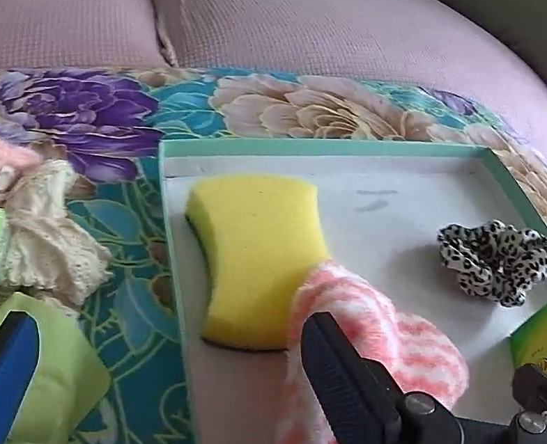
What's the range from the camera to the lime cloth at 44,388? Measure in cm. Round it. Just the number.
14

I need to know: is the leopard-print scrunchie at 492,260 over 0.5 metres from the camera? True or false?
False.

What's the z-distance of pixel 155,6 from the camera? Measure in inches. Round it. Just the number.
23

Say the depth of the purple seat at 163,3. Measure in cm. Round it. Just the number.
57

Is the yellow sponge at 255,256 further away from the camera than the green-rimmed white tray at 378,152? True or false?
False.

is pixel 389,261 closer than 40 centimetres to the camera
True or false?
True.

